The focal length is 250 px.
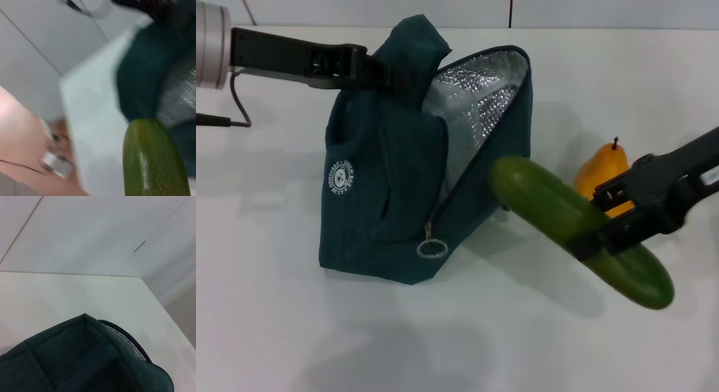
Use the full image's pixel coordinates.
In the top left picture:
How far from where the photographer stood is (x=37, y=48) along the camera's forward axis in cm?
121.0

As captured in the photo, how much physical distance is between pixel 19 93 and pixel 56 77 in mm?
247

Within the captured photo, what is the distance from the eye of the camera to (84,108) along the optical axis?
61.8cm

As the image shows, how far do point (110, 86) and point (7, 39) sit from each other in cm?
75.1

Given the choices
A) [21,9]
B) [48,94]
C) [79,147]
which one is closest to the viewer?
[79,147]

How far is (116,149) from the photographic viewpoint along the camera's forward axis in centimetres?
48.1

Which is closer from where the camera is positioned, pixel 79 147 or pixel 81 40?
pixel 79 147

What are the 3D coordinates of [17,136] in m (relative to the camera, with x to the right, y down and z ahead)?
(-0.578, 0.281, 1.793)

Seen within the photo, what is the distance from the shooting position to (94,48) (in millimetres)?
1239

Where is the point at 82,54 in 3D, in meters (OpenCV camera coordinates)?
(-0.078, -0.220, 1.262)

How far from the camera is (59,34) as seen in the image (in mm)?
1170

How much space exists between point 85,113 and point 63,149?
0.997 m

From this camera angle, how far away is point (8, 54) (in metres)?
1.219

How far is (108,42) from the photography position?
1220 mm

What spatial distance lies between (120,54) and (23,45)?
0.670 meters

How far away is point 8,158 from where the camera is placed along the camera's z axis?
171.3 centimetres

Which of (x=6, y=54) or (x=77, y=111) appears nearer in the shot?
(x=77, y=111)
